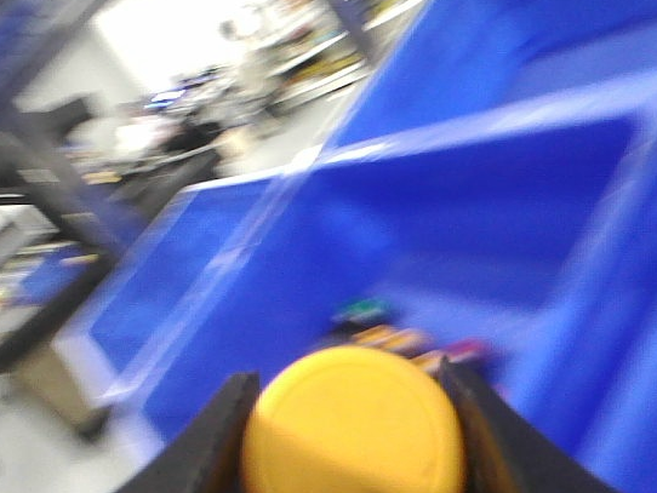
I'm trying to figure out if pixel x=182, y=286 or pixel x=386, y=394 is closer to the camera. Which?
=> Pixel x=386, y=394
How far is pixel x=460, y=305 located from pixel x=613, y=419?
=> 33.7 cm
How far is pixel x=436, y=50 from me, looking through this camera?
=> 72.6 cm
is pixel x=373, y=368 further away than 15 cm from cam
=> Nope
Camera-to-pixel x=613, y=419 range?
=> 20.5 cm
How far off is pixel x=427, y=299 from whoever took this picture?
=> 58.2 cm
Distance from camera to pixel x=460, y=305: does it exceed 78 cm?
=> Nope
